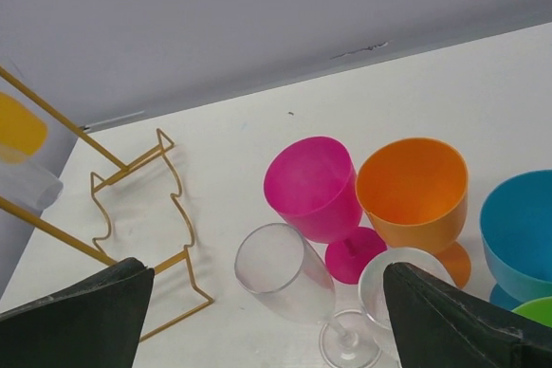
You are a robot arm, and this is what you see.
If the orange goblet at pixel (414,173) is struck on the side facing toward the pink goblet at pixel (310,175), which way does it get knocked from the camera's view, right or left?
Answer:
right
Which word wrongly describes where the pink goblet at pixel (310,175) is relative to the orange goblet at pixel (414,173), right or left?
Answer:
right
